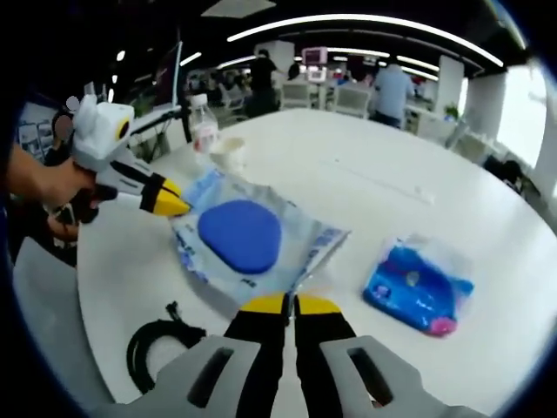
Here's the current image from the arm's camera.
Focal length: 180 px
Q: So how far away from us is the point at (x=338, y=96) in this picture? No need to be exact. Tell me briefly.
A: Seen from the camera, the point at (x=338, y=96) lies at a depth of 2.04 meters.
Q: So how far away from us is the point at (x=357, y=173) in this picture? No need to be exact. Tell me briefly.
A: Seen from the camera, the point at (x=357, y=173) lies at a depth of 0.37 meters.
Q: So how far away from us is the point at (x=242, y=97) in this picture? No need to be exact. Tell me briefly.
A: Seen from the camera, the point at (x=242, y=97) lies at a depth of 3.33 meters.
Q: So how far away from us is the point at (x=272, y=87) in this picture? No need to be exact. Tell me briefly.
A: Seen from the camera, the point at (x=272, y=87) lies at a depth of 2.90 meters.
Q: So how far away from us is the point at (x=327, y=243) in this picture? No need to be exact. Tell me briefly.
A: Seen from the camera, the point at (x=327, y=243) lies at a depth of 0.14 meters.
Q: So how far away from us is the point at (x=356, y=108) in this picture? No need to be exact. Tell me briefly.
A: Seen from the camera, the point at (x=356, y=108) lies at a depth of 2.05 meters.
